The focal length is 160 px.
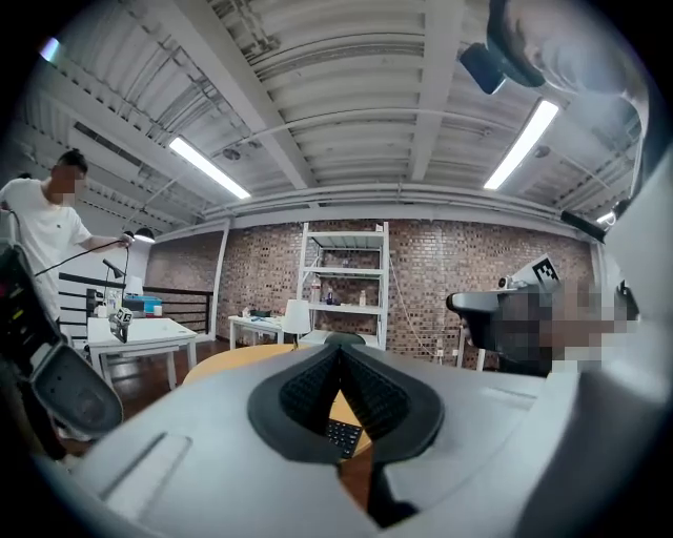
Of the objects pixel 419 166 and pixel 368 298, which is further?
pixel 368 298

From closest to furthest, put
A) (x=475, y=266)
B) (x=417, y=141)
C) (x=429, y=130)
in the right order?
1. (x=429, y=130)
2. (x=417, y=141)
3. (x=475, y=266)

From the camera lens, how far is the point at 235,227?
123.27 inches

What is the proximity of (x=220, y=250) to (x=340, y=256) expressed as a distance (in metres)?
2.622

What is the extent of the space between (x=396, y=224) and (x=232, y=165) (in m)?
2.863

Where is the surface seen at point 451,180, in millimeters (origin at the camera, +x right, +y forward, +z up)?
(1824, 2112, 1391)

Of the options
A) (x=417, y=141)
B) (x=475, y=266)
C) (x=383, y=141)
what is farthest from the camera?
(x=475, y=266)

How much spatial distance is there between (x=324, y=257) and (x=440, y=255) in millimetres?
1815

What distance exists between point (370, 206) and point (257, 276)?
2.418 meters

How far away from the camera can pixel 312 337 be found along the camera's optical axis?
185.4 centimetres

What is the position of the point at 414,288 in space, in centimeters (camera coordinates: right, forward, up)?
(108.9, 218.8, -35.0)

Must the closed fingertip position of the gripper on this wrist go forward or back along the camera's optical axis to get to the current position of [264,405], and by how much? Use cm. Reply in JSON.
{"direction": "back", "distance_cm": 5.3}

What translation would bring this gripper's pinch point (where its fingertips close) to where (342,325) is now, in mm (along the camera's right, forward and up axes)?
(20, 2201, -866)

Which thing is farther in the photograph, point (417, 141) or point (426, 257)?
point (426, 257)

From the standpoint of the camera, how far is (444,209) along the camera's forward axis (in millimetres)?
2267

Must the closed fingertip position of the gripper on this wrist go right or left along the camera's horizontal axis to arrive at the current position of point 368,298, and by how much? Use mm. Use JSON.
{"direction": "right", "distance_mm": 409}

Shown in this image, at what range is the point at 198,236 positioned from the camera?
3443 millimetres

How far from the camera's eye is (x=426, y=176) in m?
2.145

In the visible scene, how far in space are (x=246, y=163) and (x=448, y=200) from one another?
10.388 ft

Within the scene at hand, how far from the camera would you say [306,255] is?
103.51 inches

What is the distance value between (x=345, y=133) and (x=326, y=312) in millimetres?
2488

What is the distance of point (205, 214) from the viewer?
2.961m

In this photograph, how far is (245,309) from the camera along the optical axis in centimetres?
191.8

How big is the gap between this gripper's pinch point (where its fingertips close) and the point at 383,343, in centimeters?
171.1

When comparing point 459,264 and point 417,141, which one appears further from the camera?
point 459,264

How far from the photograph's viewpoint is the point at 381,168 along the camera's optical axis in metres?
2.165

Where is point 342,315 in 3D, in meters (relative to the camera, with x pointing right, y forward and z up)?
(0.028, 2.340, -0.778)
